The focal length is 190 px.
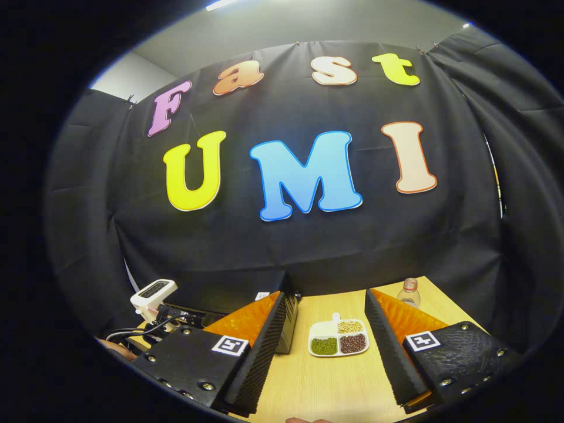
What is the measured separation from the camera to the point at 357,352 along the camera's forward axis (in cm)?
30.2

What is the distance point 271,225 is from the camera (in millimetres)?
640

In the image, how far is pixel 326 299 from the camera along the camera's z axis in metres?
0.605

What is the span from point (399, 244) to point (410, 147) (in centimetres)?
39.8

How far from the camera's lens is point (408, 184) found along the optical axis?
52.8 cm

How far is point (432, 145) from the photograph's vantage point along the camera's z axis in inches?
19.16

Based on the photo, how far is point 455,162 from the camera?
461 millimetres

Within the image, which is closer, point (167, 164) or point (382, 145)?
point (382, 145)

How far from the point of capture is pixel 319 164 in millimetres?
584

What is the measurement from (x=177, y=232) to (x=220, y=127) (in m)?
0.508

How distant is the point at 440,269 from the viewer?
51.7 centimetres

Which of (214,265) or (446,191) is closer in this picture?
(446,191)

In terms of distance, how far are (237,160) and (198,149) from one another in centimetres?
19.1

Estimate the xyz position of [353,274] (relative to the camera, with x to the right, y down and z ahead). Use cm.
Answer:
(25.1, 25.8, 60.6)

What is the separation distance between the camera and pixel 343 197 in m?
0.580

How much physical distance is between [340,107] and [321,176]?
0.987ft

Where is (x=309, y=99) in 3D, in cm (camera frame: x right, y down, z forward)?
(7.5, -46.0, 56.6)

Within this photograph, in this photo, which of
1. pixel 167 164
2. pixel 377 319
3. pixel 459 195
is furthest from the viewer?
pixel 167 164

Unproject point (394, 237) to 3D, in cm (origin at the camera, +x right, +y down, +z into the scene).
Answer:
(38.5, 10.3, 56.1)

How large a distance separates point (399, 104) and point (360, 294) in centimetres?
83.4

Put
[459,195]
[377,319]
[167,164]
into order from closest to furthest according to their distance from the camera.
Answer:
[377,319] → [459,195] → [167,164]

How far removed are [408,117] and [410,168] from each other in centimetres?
23.5

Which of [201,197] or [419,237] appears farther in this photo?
[201,197]
